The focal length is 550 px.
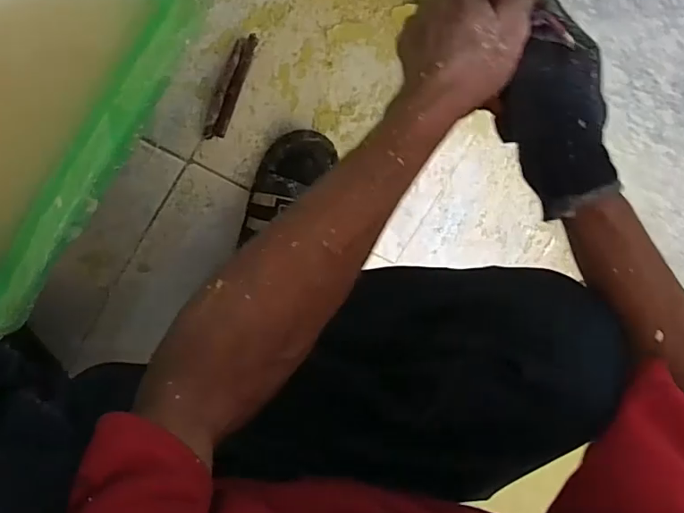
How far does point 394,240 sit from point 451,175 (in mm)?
132

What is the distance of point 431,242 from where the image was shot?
86.8 cm

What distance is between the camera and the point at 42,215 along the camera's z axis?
0.364 m

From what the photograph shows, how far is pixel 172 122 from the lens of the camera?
491 millimetres

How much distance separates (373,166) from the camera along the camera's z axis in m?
0.297

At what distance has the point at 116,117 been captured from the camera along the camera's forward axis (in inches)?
13.70

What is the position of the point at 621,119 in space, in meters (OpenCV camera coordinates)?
(0.328, -0.143, 0.562)

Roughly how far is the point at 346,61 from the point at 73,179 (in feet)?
1.130

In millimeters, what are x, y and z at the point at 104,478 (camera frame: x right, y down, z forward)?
(-95, 97, 202)

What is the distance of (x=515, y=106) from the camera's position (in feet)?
1.072

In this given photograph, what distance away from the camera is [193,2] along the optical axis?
1.063 ft

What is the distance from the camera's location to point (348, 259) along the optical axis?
0.311 meters

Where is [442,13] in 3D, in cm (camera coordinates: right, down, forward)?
(6.5, -14.7, 31.1)

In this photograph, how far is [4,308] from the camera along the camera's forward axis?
1.144 ft
